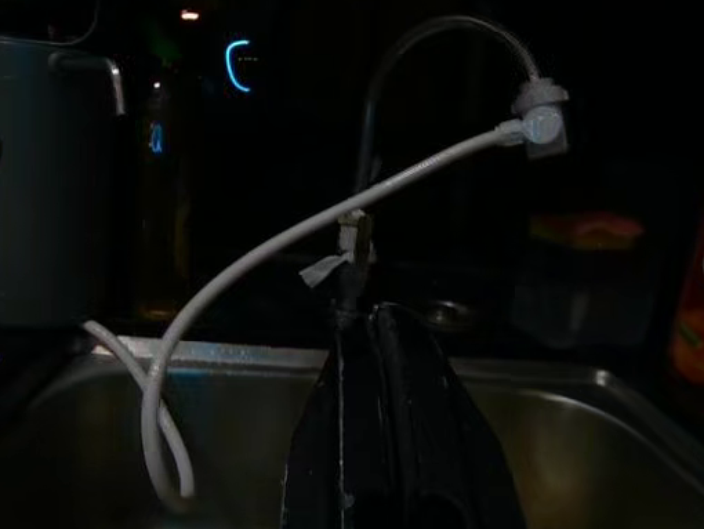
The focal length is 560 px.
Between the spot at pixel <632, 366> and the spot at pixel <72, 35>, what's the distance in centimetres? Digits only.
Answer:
60.2
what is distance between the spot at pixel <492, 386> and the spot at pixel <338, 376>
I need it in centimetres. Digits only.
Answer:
49.8
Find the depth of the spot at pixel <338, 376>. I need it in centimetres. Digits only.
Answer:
8.2
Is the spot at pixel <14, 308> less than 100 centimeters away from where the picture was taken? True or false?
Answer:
true
